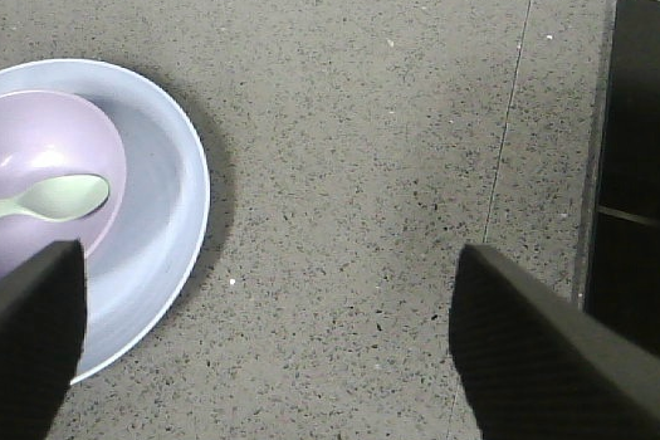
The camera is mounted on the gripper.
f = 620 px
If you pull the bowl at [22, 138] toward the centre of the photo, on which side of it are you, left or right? right
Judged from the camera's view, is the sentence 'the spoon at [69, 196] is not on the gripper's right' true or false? true
